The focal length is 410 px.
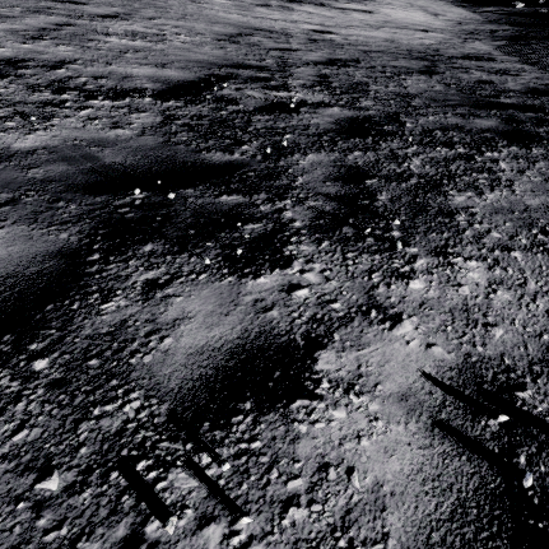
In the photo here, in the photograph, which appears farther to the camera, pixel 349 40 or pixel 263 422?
pixel 349 40

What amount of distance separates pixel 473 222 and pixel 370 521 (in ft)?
7.66

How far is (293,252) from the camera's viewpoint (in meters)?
2.37

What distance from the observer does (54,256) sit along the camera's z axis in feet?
7.05

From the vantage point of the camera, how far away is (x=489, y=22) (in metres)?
21.5

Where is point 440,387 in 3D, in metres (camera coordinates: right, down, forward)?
(0.71, 0.49, 1.71)

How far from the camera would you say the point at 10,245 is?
2191 mm

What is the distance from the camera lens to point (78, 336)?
1.75m

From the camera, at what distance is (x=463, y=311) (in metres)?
2.12

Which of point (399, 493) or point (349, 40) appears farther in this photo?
point (349, 40)

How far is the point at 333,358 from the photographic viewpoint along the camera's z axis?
1.78m

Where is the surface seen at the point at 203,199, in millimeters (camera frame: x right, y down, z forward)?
(-489, -508, 2829)

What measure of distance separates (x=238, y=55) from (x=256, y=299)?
6.39 meters

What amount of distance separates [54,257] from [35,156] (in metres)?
1.47

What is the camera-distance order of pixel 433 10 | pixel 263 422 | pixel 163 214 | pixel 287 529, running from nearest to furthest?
pixel 287 529
pixel 263 422
pixel 163 214
pixel 433 10

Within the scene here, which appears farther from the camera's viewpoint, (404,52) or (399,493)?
(404,52)

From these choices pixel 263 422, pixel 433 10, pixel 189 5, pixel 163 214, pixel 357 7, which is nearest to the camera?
pixel 263 422

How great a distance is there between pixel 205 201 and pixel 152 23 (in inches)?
269

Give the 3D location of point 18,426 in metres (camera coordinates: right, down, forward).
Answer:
(-0.90, 0.53, 1.41)

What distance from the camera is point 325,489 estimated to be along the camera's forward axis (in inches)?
52.5

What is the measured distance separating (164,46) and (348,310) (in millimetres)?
6413

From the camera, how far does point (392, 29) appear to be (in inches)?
535

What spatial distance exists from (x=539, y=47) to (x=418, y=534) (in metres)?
17.9
